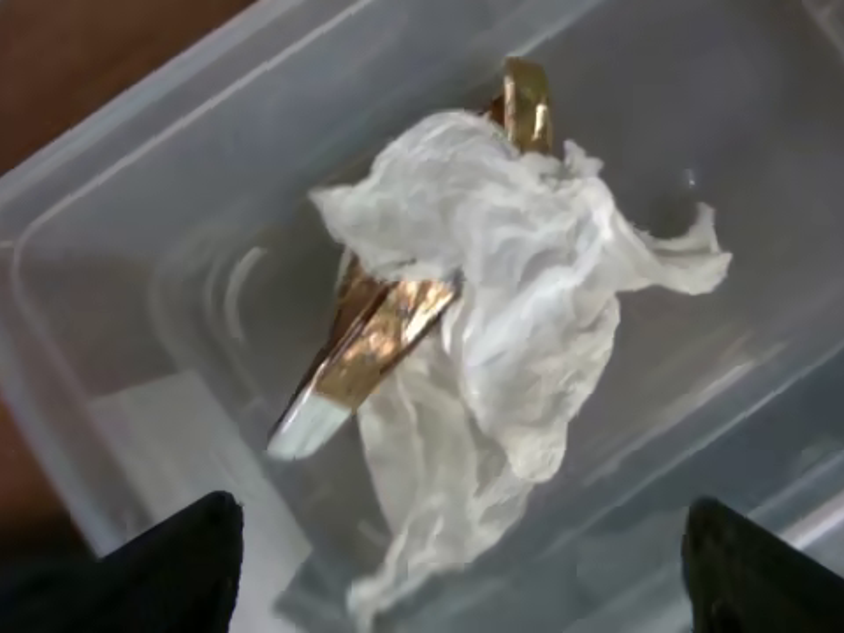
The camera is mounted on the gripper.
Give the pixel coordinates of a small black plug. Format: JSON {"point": null}
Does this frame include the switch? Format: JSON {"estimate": false}
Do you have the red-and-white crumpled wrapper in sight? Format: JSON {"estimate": false}
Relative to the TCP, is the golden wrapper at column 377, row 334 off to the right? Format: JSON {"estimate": false}
